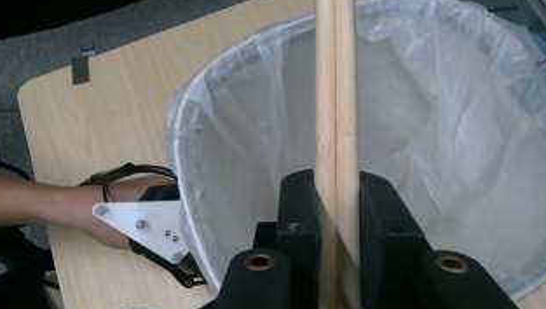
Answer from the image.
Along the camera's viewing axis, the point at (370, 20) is 23.3 centimeters out.
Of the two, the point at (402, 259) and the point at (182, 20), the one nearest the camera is the point at (402, 259).
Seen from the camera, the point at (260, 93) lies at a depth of 24.5 centimeters.
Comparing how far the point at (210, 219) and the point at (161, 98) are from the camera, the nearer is the point at (210, 219).
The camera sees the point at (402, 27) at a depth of 23.3 centimeters.
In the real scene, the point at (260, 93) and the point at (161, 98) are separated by 29.6 centimeters, point to point.
